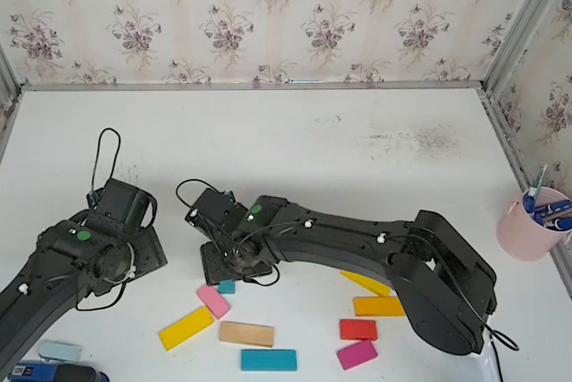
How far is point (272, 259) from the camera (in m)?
0.654
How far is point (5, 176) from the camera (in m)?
1.064
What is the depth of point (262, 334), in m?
0.856
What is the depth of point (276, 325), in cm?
86.8
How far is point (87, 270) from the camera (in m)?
0.557
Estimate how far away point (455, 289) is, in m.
0.526
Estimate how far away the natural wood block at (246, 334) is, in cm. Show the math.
Physical size ≈ 9.4 cm
Opposite edges: (219, 330), (274, 337)
Apparent size = sqrt((274 - 219)^2 + (337 - 330)^2) = 55 px
Focal length ≈ 500 px
Distance = focal length * physical size / apparent size = 500 * 9.4 / 55 = 85.5 cm
